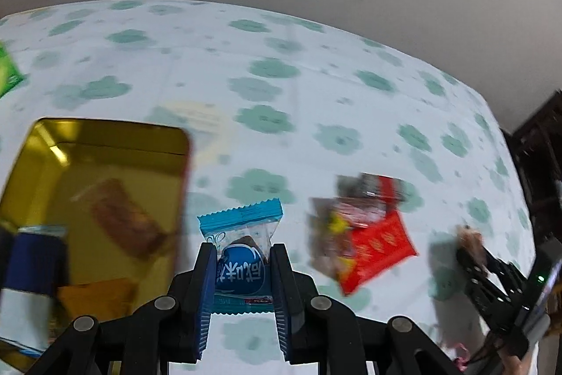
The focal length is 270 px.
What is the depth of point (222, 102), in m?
0.321
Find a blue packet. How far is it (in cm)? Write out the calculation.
Position in the image: (239, 232)
Endpoints: (239, 207), (255, 312)
Apparent size = sqrt((255 - 239)^2 + (312 - 207)^2) = 106 px
Real size: about 4.9 cm
Depth = focal length * real size / apparent size = 270 * 4.9 / 106 = 12.5 cm
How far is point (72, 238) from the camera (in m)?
0.222
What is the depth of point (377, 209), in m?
0.237
